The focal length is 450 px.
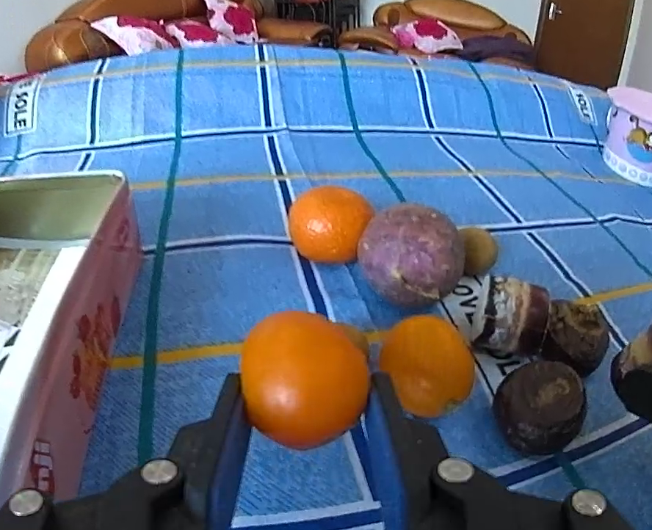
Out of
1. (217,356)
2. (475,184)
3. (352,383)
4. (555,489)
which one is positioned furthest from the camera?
(475,184)

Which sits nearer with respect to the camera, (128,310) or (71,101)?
(128,310)

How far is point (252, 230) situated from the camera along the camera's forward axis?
0.257m

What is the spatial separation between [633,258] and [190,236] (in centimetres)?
30.1

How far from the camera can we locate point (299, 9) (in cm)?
350.6

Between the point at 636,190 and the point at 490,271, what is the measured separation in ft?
0.942

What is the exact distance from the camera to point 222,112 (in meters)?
0.370

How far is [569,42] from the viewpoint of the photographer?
3356mm

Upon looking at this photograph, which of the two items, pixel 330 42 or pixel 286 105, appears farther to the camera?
pixel 330 42

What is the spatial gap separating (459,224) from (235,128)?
206mm

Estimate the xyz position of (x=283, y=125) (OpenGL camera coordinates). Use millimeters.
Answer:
(-37, 121, -376)

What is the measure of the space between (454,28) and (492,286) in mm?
3800

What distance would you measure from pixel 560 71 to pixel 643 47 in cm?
91.6

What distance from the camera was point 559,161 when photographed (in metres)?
0.405

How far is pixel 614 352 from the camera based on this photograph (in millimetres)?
198

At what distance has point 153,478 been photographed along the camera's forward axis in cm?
7.3

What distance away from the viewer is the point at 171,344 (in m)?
0.183

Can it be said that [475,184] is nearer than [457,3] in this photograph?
Yes

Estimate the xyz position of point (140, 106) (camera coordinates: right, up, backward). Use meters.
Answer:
(-0.161, 0.140, -0.353)

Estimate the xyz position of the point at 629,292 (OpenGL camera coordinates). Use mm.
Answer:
(193, -16, -238)

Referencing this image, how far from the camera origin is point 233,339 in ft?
0.617

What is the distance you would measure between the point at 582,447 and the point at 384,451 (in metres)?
0.119

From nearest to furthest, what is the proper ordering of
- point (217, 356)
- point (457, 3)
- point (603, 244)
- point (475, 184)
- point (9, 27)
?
point (217, 356) < point (603, 244) < point (475, 184) < point (9, 27) < point (457, 3)
